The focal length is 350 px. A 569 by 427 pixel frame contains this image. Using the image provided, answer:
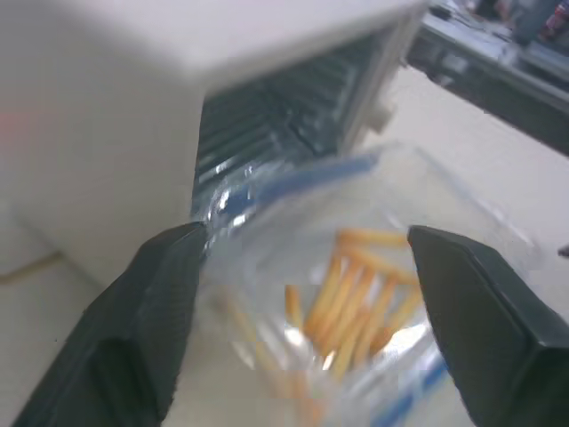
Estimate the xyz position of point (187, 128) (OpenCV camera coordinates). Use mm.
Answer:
(-33, -29, 119)

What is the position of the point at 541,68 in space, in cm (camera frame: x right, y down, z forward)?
(64.3, -36.6, 86.5)

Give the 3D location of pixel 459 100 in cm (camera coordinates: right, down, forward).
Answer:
(32.1, -21.2, 63.9)

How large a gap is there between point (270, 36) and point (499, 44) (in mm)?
1057

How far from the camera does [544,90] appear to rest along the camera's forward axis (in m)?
0.822

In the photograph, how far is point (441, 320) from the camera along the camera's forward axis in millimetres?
81

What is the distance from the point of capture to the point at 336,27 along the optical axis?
0.490 feet

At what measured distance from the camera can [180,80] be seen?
108mm

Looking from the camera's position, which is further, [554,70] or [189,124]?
[554,70]

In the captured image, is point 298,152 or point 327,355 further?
point 298,152

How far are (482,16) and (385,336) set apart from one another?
104.1cm

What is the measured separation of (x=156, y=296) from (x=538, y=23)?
1.157 metres

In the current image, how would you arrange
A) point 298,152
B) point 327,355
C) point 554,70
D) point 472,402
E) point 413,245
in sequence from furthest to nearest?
1. point 554,70
2. point 298,152
3. point 327,355
4. point 413,245
5. point 472,402

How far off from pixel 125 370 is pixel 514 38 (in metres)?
1.169

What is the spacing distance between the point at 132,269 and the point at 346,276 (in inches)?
9.37

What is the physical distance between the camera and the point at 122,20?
10.8 cm

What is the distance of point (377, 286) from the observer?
289mm

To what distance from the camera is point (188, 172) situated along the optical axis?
0.132 m

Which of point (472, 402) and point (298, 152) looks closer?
point (472, 402)

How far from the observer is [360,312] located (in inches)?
10.43

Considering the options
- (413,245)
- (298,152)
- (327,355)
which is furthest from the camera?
(298,152)

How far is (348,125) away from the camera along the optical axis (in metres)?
0.354
